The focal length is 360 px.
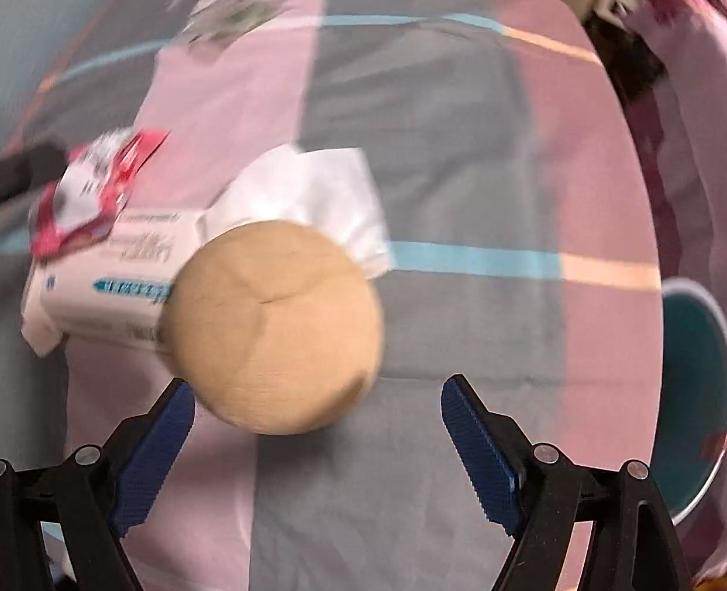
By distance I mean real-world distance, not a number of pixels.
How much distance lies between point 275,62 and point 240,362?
21.4 cm

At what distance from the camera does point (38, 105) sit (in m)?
0.219

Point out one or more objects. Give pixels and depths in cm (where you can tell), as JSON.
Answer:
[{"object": "wrapper", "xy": [96, 191], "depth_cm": 14.6}, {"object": "teal bin", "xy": [699, 396]}, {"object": "white tissue", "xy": [319, 191], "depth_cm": 18.8}, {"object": "pack", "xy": [120, 273], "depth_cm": 16.1}]

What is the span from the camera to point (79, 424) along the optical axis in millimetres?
159

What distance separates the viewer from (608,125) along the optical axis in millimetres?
210

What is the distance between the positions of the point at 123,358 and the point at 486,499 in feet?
0.628

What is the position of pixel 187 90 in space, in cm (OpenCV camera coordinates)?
(-12.6, -15.3, 21.2)

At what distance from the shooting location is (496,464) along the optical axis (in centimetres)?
7.6

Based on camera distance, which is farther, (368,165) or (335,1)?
(335,1)

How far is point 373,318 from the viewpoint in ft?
0.516

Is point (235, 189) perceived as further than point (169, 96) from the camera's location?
No

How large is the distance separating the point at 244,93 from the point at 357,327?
0.181 meters

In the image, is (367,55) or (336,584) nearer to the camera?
(336,584)

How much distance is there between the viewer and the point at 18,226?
0.620 ft

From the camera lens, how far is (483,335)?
0.577 ft

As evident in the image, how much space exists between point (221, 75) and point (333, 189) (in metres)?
0.137

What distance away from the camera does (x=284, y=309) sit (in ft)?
0.433

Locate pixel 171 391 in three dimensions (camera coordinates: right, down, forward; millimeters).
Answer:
(-57, 29, 95)
